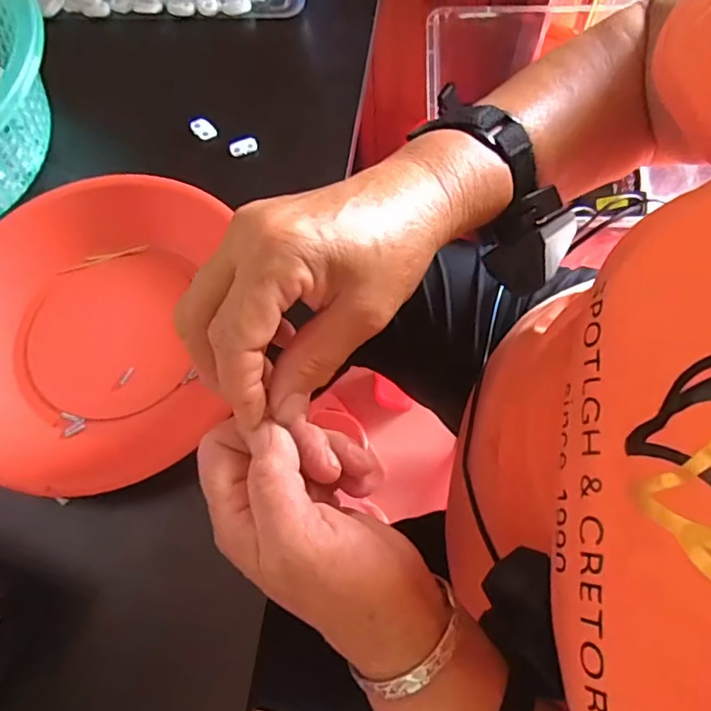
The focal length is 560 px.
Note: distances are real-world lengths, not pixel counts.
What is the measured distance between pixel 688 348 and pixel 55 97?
1.735 ft

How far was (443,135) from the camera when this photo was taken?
0.875 ft

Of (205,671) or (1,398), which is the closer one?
(1,398)

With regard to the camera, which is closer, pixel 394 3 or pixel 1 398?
pixel 1 398

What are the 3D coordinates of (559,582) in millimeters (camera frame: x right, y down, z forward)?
(86, 95, 234)

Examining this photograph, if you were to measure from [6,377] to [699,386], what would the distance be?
0.355 metres

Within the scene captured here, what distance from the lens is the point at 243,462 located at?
0.803 feet

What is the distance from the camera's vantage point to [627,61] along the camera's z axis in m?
0.289

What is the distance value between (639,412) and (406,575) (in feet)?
0.372

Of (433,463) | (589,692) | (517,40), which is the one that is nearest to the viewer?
(589,692)

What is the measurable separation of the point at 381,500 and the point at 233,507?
847 millimetres

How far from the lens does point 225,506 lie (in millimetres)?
235

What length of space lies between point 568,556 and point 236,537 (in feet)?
0.449

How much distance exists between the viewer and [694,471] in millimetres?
180

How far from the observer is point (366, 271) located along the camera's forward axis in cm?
21.8

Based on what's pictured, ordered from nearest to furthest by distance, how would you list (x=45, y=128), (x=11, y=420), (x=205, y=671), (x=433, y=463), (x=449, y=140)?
(x=449, y=140)
(x=11, y=420)
(x=45, y=128)
(x=205, y=671)
(x=433, y=463)

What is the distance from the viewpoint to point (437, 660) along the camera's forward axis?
22.4cm

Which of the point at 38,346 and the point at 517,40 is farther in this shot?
the point at 517,40

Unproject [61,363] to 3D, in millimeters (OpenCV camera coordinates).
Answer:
(-178, 5, 346)

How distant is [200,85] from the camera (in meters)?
0.521

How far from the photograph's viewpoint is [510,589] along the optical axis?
0.260m

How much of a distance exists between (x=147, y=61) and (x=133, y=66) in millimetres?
12

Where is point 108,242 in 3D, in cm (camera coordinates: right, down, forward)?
(-16.1, -7.4, 36.8)
